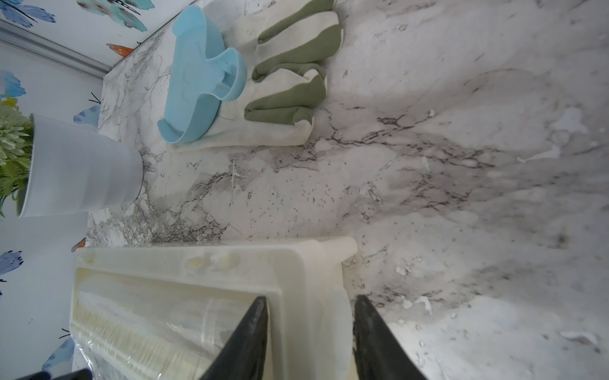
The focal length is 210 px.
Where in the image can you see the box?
[211, 266]

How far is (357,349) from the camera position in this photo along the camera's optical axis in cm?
8.4

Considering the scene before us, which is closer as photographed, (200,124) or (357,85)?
(357,85)

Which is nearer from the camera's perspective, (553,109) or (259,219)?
(553,109)

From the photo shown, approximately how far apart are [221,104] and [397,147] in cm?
19.1

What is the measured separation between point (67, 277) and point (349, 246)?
29.09 inches

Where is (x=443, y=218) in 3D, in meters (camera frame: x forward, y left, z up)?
(0.125, -0.081, -0.017)

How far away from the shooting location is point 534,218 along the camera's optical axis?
10.5 cm

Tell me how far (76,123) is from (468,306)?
2.605 feet

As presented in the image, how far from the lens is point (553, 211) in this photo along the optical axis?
0.333ft

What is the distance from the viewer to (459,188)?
0.12 meters

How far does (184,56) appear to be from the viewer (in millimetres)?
274

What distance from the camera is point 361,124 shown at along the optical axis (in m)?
0.16

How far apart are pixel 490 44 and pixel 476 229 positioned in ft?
0.32

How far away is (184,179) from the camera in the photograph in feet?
0.92

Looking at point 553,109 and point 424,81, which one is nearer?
point 553,109

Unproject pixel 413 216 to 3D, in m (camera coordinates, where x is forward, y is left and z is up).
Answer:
(0.134, -0.067, -0.016)

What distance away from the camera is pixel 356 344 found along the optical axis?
0.09 meters
